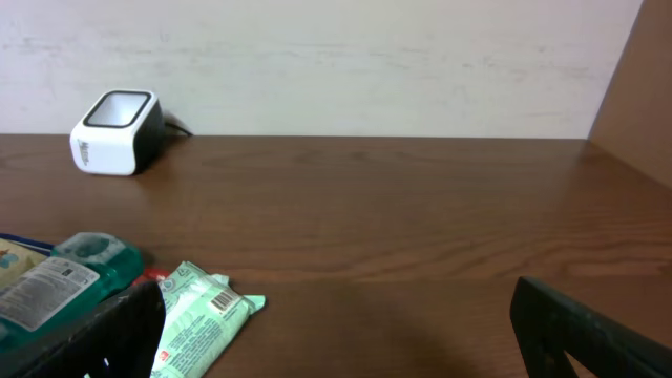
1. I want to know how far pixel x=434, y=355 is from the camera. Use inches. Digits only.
10
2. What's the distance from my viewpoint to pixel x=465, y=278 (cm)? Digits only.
33
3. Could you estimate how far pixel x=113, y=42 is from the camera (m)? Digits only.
0.51
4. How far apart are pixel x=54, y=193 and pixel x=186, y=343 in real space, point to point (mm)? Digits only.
330
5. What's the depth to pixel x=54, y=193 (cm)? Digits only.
42
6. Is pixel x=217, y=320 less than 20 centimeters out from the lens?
No
